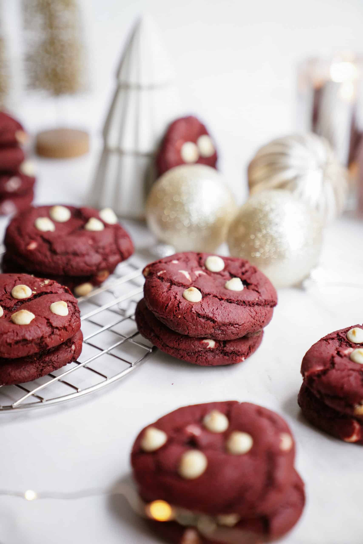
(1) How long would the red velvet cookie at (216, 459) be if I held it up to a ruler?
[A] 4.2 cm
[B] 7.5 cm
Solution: B
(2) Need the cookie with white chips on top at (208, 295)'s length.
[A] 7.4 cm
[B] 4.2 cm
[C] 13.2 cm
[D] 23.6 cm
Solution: A
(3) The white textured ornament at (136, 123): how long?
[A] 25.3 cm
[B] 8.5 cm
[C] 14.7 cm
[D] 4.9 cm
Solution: C
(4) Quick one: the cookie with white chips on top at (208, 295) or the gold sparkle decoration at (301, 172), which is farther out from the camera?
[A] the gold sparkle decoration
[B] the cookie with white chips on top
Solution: A
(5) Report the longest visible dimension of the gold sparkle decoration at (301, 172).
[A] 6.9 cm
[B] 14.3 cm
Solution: A
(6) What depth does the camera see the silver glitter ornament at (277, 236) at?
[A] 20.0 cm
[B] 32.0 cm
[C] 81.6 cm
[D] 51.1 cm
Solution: D
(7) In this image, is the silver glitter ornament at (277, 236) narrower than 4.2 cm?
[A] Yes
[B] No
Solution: B
